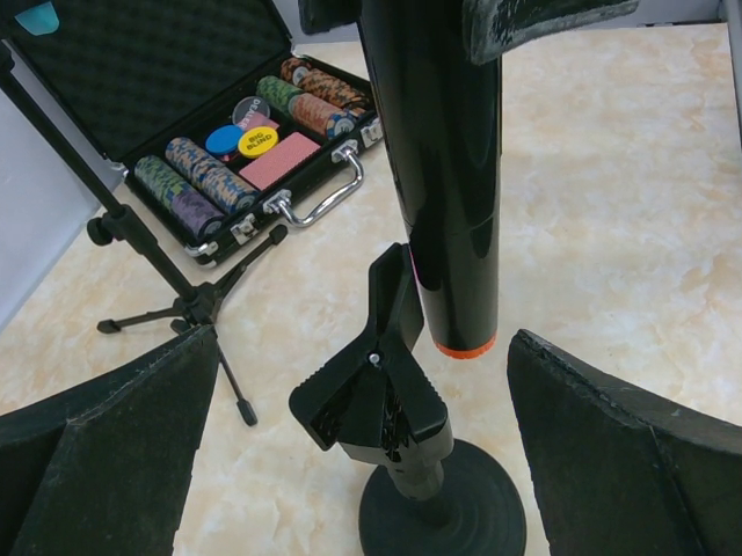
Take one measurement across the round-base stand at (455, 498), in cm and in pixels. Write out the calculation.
True size ≈ 10.6 cm
Opposite edges: (362, 498), (519, 498)
Size in pixels = 519 - 362 = 157 px
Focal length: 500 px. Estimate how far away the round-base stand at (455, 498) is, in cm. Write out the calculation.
Distance = focal length × true size / size in pixels = 500 × 10.6 / 157 = 33.8 cm
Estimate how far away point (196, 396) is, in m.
0.133
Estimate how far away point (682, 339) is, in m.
0.371
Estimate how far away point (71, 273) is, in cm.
58.3
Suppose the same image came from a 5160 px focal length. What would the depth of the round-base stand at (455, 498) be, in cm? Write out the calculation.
Distance = focal length × true size / size in pixels = 5160 × 10.6 / 157 = 348.4 cm
